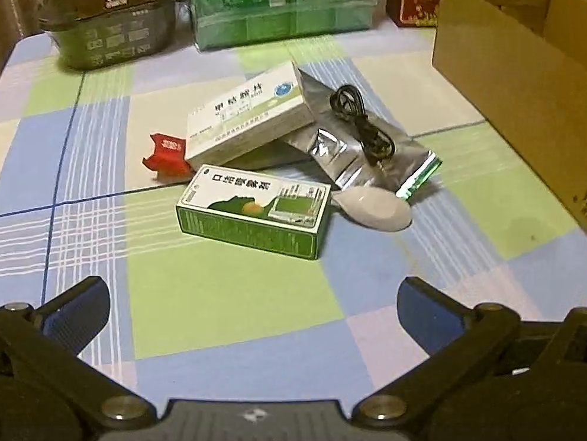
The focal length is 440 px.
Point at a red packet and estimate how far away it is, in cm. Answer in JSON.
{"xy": [165, 155], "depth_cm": 40.2}
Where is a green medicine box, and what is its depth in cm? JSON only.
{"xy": [255, 219], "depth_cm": 33.2}
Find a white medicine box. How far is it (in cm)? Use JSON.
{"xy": [248, 114], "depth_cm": 39.7}
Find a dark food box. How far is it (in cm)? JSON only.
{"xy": [109, 4], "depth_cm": 51.9}
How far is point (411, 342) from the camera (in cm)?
27.4
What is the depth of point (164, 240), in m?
0.36
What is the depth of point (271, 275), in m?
0.33
